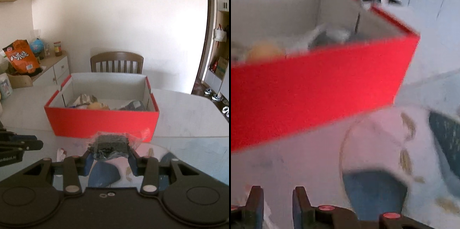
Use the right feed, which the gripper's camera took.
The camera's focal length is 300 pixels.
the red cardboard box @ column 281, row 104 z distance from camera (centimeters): 27
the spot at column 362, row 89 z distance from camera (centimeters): 33
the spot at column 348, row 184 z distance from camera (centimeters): 29
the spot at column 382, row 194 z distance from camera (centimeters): 29
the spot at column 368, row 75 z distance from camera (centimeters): 32
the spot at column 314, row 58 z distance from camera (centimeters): 25
